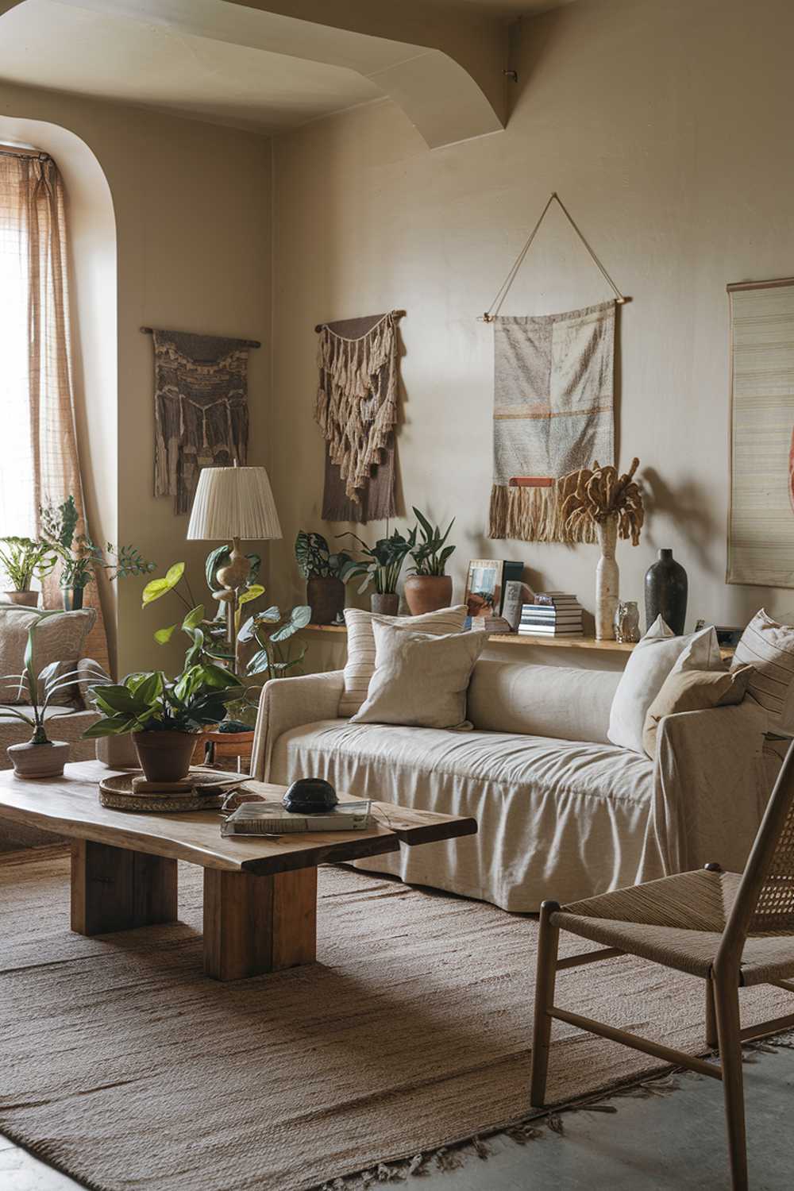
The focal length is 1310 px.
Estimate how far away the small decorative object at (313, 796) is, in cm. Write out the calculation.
Edge pixels: (283, 797), (337, 797)
Actual size ~ 13.6 cm
Apparent size = 337 - 283 = 54 px
Distance = focal length * actual size / apparent size = 1310 * 13.6 / 54 = 329.9 cm
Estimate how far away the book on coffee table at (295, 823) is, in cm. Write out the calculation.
Edge pixels: (223, 819), (372, 818)
Actual size ~ 35.8 cm
Apparent size = sqrt((372 - 223)**2 + (819 - 818)**2) = 149 px
Distance = focal length * actual size / apparent size = 1310 * 35.8 / 149 = 314.8 cm
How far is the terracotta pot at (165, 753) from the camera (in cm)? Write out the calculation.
Edge pixels: (133, 737), (197, 737)
Actual size ~ 17.2 cm
Apparent size = 197 - 133 = 64 px
Distance = focal length * actual size / apparent size = 1310 * 17.2 / 64 = 352.1 cm
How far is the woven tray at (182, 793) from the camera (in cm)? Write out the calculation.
Edge pixels: (99, 793), (245, 788)
Actual size ~ 38.6 cm
Apparent size = sqrt((245 - 99)**2 + (793 - 788)**2) = 146 px
Distance = focal length * actual size / apparent size = 1310 * 38.6 / 146 = 346.3 cm
